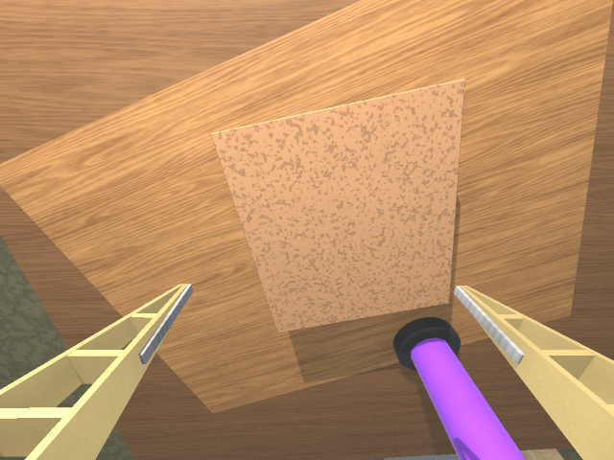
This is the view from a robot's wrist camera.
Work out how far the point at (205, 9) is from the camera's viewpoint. ~19.1 centimeters
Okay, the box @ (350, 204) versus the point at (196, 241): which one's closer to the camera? the box @ (350, 204)
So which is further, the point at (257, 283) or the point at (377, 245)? the point at (257, 283)
